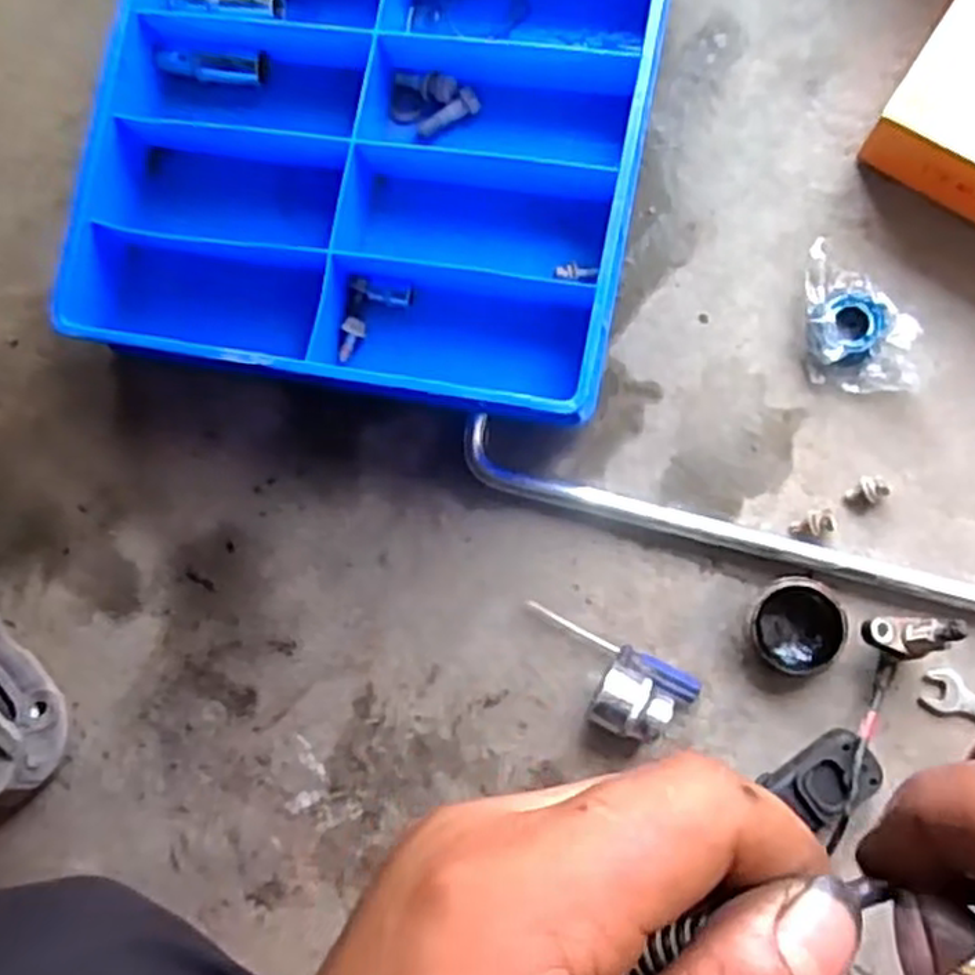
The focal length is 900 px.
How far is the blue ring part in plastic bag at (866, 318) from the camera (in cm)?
55.4
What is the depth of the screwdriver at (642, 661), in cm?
56.4
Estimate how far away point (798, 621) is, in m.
0.543
